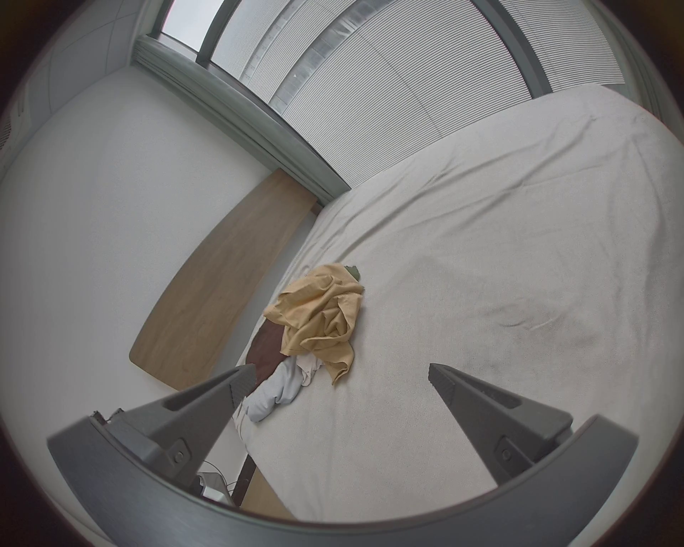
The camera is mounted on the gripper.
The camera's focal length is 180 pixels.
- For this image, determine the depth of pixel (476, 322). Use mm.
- ~237 mm
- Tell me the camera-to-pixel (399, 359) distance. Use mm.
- ~296 mm
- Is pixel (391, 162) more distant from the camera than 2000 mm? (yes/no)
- no
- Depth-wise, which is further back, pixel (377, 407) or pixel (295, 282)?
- pixel (295, 282)
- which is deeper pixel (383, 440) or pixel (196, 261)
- pixel (196, 261)
